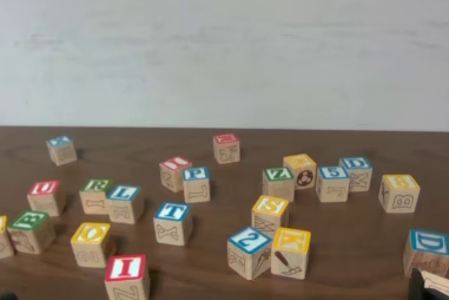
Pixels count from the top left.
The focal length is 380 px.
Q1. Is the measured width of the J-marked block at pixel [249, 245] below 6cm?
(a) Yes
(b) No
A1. a

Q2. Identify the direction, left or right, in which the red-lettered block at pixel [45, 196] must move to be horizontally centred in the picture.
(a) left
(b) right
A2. b

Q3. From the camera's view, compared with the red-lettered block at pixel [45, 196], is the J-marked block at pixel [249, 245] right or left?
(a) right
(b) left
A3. a

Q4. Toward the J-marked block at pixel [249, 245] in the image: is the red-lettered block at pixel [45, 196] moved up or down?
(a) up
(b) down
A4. b

